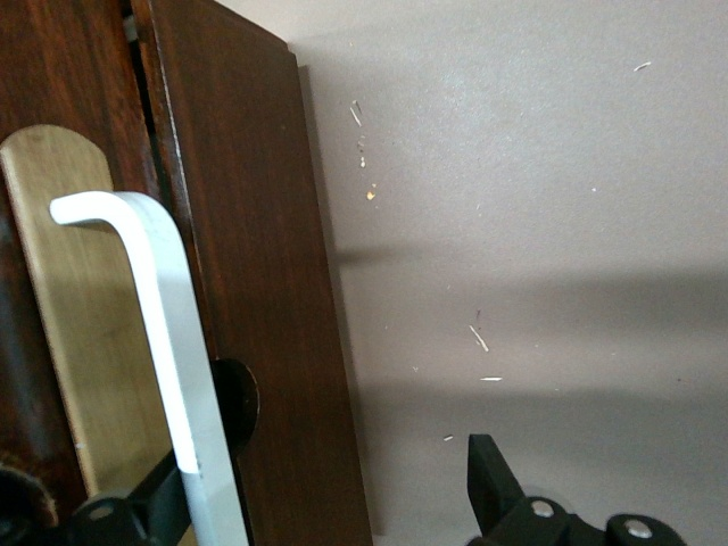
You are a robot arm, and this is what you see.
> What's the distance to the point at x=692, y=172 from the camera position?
Its depth is about 19.3 centimeters.
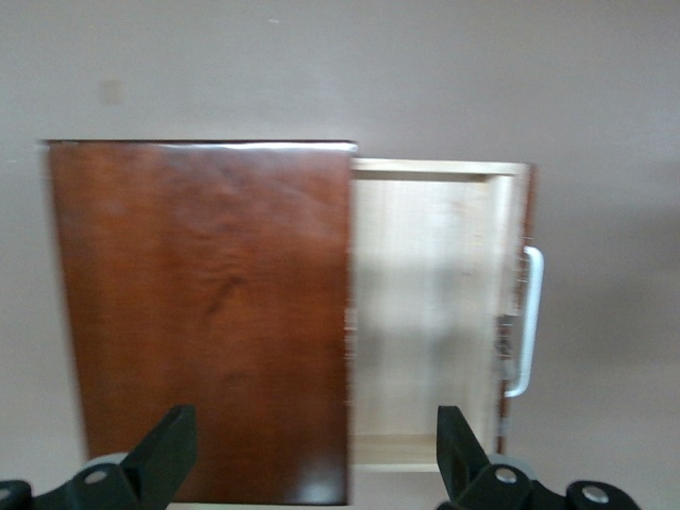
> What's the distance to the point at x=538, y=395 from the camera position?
Its depth is about 59.6 centimeters.
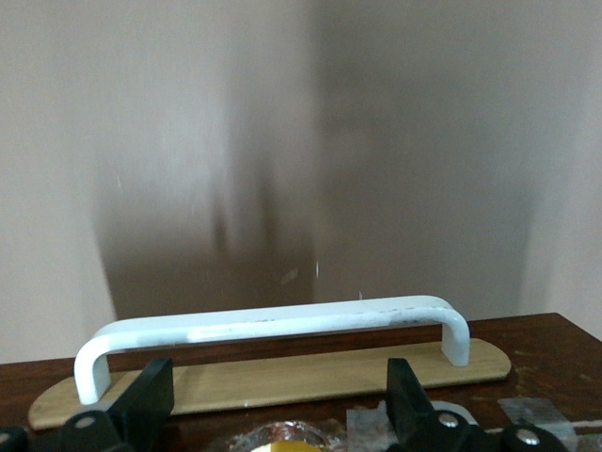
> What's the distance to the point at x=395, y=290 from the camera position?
Its depth is about 32.0 centimeters.
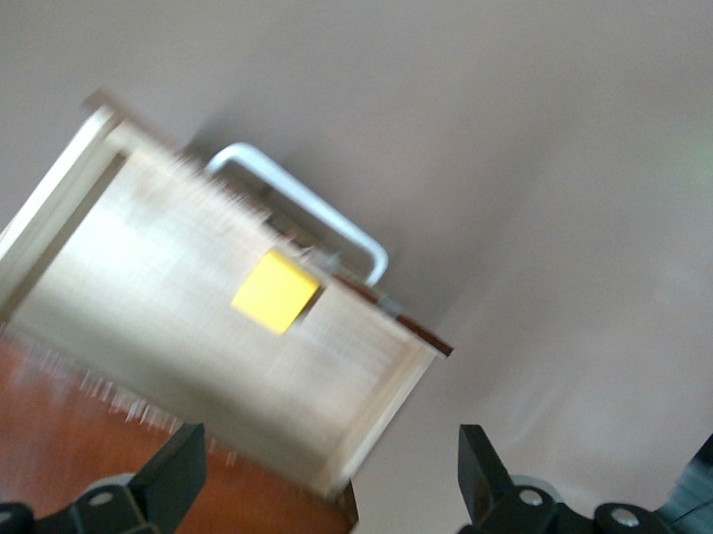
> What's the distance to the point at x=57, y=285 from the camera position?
Its depth is about 35.8 centimeters.
